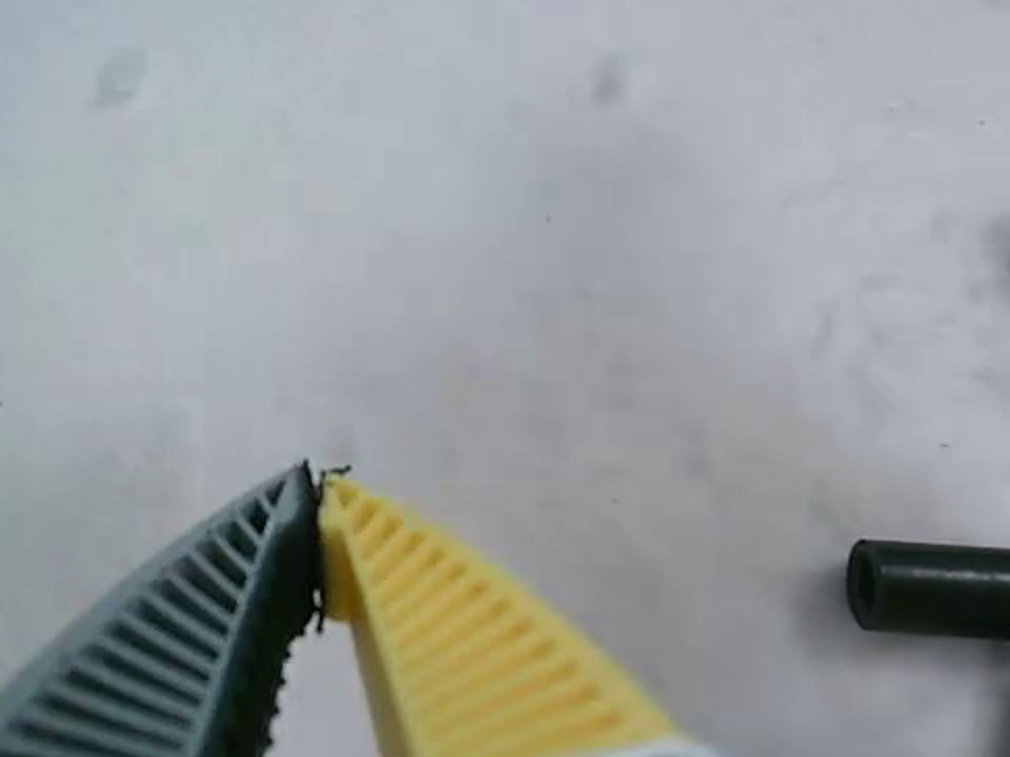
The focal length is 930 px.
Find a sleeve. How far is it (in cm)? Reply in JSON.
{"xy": [942, 589], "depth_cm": 18.3}
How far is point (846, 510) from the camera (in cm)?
20.6
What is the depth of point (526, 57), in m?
0.275
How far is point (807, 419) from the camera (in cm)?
21.6
